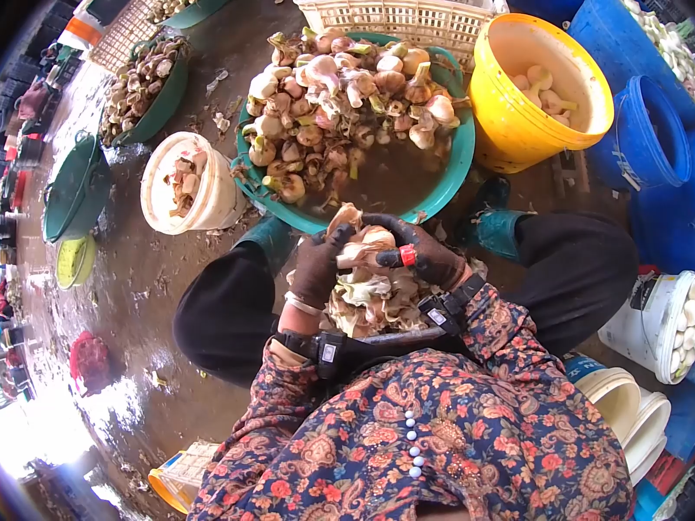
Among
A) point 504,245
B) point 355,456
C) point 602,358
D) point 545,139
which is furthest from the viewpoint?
point 602,358

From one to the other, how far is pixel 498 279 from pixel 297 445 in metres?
0.639

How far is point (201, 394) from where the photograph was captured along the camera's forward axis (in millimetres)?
843

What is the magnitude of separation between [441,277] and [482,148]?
426 mm

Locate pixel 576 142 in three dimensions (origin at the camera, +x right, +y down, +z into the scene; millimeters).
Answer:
(388, -208, 298)

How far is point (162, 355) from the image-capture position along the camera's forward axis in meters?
0.875

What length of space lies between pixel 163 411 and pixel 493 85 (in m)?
1.663

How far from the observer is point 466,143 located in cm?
49.4

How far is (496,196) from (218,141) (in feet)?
2.771

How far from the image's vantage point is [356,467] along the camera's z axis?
16.8 centimetres

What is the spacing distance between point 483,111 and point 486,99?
0.145 feet

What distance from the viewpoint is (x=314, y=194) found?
0.586 metres

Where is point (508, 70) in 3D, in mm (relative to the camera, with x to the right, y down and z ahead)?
(374, -456, 428)

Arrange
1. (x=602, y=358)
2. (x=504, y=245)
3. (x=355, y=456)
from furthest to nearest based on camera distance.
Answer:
(x=602, y=358)
(x=504, y=245)
(x=355, y=456)

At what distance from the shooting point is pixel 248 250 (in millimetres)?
473

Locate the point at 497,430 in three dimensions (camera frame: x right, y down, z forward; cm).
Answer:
(10.7, 12.5, 14.3)

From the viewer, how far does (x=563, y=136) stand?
30.0 centimetres

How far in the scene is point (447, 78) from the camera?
0.476 m

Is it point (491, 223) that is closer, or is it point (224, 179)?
point (491, 223)

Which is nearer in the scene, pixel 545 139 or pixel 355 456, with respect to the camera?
pixel 355 456

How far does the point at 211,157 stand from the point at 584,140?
2.454ft

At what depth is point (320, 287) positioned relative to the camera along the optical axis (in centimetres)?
36.2

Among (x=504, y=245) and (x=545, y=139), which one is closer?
(x=545, y=139)
